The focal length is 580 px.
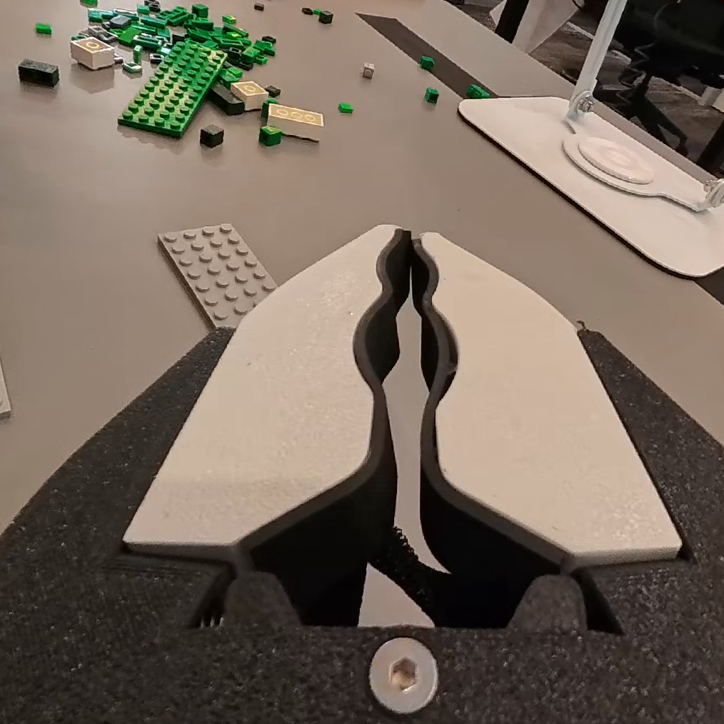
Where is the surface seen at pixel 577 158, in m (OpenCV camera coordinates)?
(0.160, -0.152, 0.395)

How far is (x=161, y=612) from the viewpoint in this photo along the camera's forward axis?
0.064m

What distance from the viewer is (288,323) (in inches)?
3.84

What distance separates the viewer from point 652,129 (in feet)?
7.442

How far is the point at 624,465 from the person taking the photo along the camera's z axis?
0.239 ft

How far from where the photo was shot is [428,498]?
0.250 ft

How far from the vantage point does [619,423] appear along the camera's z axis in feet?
0.255

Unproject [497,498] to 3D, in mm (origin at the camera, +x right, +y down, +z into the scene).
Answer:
(17, 16, 71)

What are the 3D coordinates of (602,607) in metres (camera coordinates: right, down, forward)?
(0.025, 0.024, 0.061)

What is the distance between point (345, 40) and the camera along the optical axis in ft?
1.540

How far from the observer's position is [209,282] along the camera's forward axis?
233 mm

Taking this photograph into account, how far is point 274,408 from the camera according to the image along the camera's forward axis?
0.273 feet
